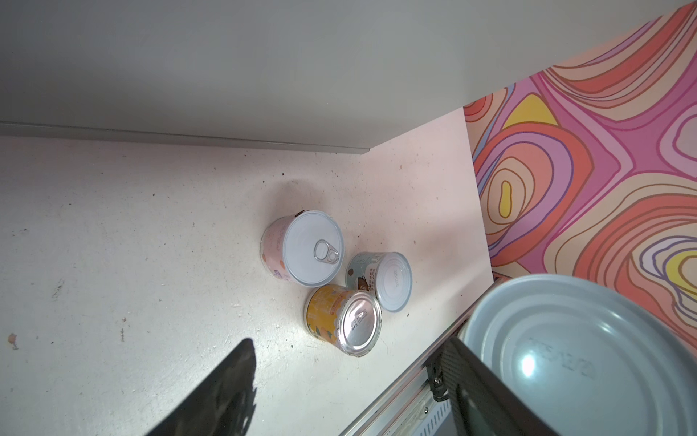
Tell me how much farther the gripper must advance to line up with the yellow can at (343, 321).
4.8 inches along the approach axis.

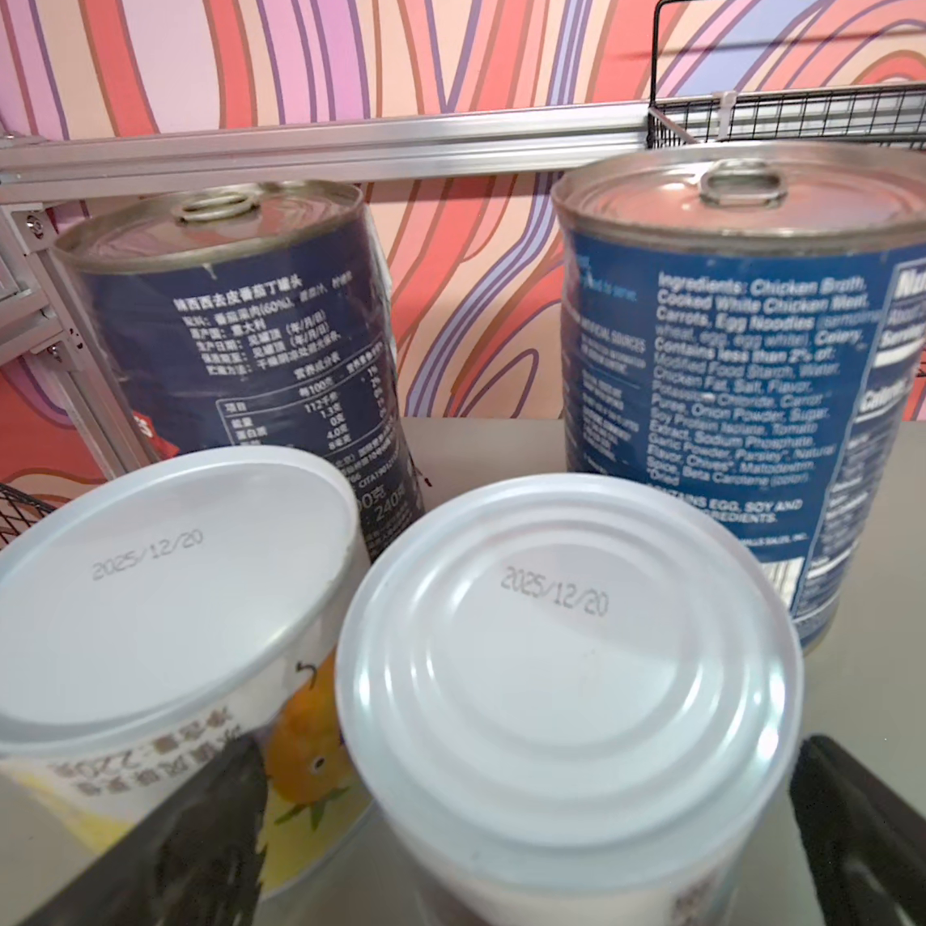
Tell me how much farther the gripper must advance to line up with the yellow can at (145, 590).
0.8 inches along the approach axis.

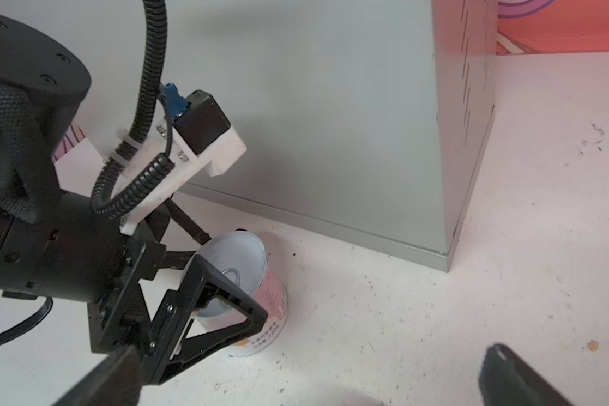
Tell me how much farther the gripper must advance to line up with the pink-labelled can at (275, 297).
6.2 inches along the approach axis.

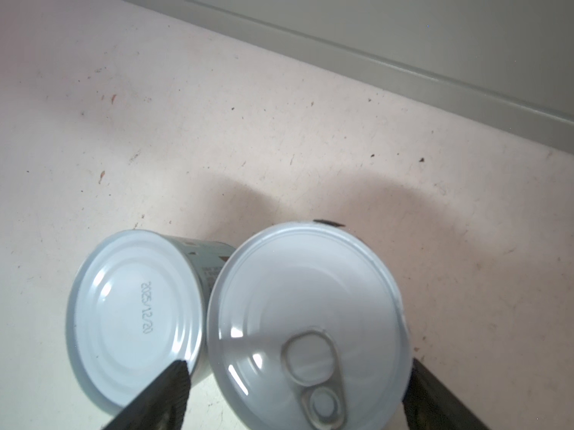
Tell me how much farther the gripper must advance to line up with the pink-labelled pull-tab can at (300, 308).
0.4 inches along the approach axis.

